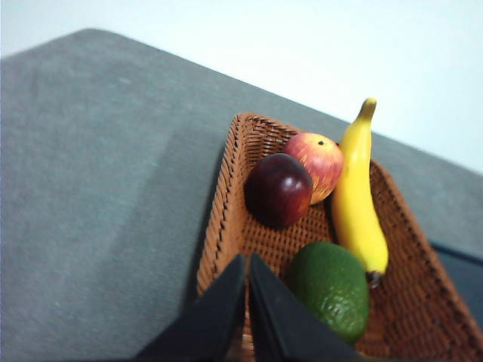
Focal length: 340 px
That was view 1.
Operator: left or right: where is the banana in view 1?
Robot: right
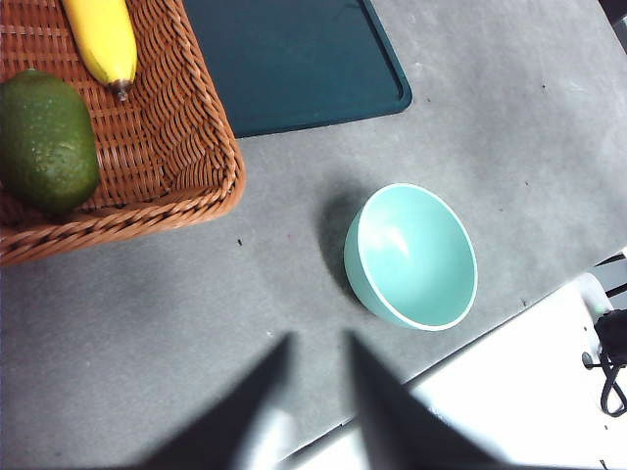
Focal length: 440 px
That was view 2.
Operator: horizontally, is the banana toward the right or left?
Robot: left
